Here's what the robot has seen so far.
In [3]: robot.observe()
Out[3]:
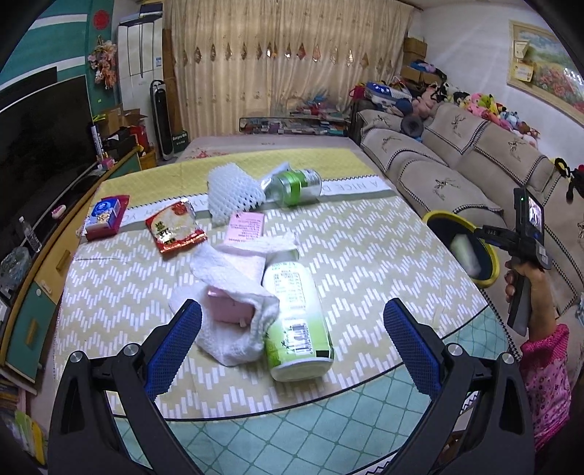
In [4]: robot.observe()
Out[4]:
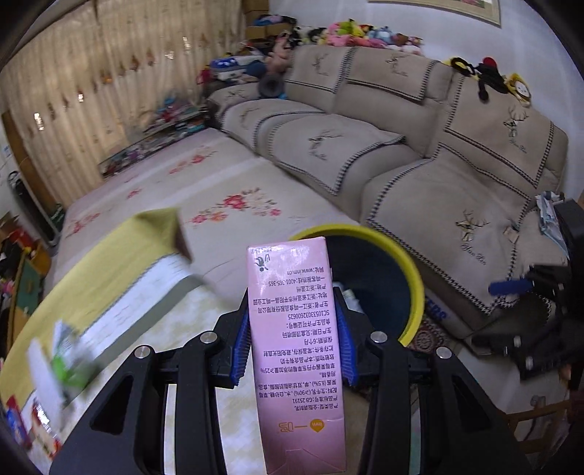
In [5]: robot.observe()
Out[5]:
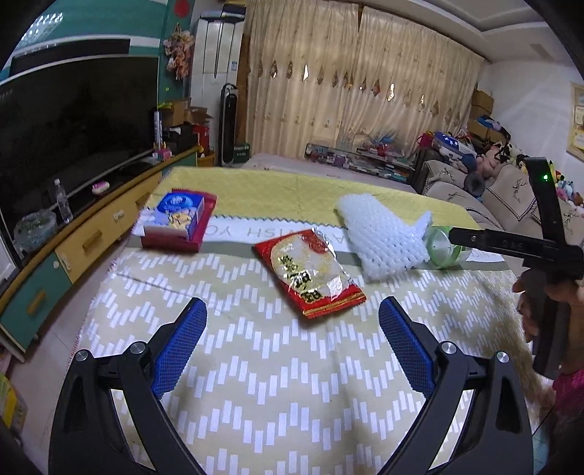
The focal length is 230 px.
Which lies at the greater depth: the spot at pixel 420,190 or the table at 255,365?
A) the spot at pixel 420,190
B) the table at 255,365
A) the spot at pixel 420,190
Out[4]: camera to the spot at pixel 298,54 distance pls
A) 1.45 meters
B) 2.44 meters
A) 1.45 meters
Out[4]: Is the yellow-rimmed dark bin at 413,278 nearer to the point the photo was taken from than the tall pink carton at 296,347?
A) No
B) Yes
A) No
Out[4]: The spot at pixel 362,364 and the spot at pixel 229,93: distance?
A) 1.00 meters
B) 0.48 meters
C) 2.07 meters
C) 2.07 meters
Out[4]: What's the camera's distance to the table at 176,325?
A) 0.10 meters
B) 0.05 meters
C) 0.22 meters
C) 0.22 meters
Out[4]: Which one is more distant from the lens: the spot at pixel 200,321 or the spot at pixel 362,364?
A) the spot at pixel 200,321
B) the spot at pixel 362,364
A) the spot at pixel 200,321
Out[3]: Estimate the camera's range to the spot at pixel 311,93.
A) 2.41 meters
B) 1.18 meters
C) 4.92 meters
A) 2.41 meters
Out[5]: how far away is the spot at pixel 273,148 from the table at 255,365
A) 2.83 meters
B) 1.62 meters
A) 2.83 meters
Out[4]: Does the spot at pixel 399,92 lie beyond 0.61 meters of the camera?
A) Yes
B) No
A) Yes
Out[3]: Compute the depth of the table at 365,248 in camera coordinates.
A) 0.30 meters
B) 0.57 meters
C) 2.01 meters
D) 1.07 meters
A) 0.30 meters
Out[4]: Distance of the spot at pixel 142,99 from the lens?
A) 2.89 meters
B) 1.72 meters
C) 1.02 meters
B) 1.72 meters
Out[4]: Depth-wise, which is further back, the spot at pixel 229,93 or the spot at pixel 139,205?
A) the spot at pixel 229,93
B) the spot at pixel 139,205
A) the spot at pixel 229,93
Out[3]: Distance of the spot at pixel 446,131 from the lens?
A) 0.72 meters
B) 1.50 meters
B) 1.50 meters
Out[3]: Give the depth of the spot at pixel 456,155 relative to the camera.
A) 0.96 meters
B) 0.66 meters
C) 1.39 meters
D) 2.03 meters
C) 1.39 meters
